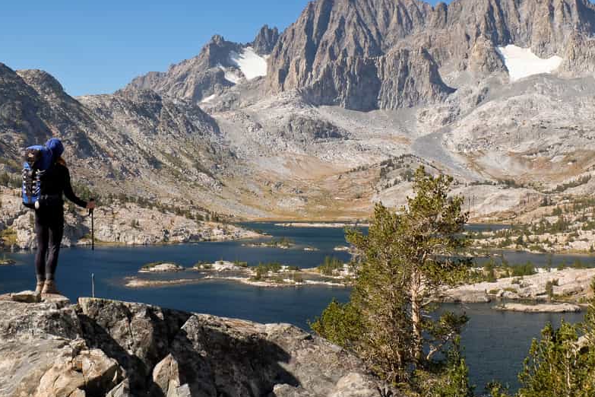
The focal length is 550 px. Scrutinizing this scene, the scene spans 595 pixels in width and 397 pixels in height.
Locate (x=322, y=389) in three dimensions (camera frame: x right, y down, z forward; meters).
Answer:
(1.08, 8.03, 23.58)

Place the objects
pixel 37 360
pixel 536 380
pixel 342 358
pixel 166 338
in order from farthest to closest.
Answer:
pixel 536 380, pixel 342 358, pixel 166 338, pixel 37 360

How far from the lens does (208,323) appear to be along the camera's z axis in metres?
23.0

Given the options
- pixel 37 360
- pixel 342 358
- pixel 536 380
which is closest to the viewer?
pixel 37 360

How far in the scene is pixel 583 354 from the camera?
101ft

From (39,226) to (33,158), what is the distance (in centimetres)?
209

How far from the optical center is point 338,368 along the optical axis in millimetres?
24749

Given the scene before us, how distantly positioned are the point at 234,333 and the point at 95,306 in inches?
258

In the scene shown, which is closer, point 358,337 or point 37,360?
point 37,360

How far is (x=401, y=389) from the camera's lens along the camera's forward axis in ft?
107

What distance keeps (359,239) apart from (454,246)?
6581mm

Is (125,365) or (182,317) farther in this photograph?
(182,317)

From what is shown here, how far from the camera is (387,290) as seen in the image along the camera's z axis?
113 feet

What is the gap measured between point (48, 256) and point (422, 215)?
2292 centimetres

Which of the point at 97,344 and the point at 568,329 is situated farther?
the point at 568,329

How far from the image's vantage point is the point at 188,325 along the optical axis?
70.4 feet

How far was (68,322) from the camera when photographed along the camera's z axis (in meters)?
17.3

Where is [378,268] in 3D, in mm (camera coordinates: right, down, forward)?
(5185, 4467, 35192)

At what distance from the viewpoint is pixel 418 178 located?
37.0m

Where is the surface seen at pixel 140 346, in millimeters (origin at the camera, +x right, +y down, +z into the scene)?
(-5232, 4932, 18978)

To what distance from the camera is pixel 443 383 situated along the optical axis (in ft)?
116

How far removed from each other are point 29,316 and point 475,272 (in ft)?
93.1

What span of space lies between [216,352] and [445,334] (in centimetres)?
1847
